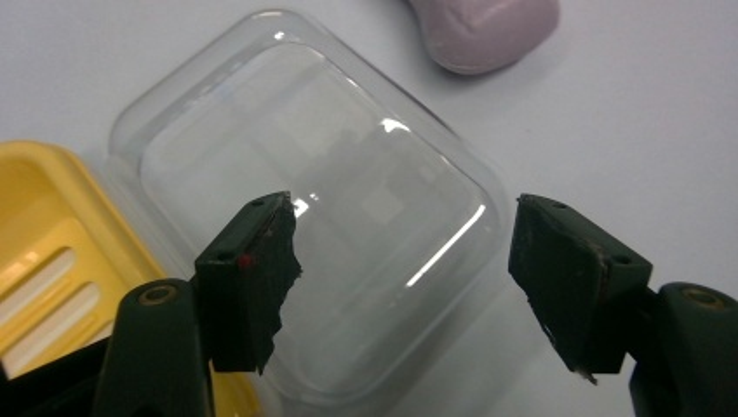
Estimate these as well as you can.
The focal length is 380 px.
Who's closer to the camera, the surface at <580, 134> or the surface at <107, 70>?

the surface at <580, 134>

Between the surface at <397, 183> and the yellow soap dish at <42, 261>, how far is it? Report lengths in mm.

130 millimeters

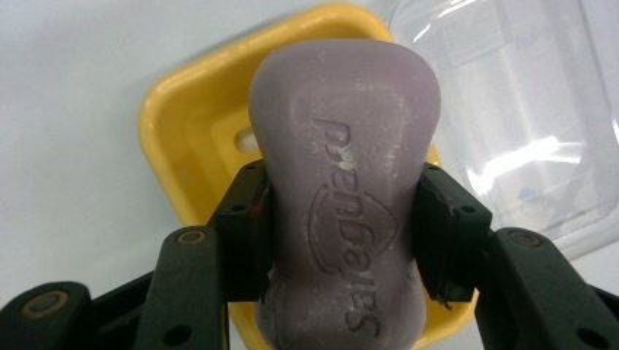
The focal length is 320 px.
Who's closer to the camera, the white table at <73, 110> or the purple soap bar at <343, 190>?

the purple soap bar

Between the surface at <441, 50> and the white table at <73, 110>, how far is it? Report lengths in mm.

164 millimeters

